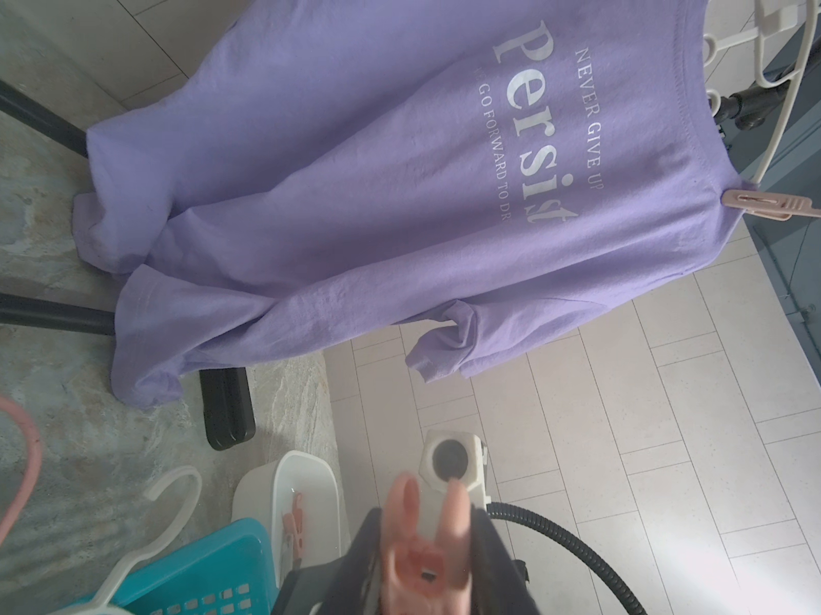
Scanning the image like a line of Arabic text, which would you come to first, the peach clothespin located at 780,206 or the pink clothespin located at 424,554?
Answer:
the peach clothespin
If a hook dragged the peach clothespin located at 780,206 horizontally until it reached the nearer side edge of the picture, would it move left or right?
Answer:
right
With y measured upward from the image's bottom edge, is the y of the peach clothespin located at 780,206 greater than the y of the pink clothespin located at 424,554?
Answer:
yes
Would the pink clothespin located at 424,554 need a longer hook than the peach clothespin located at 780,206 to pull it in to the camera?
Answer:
no
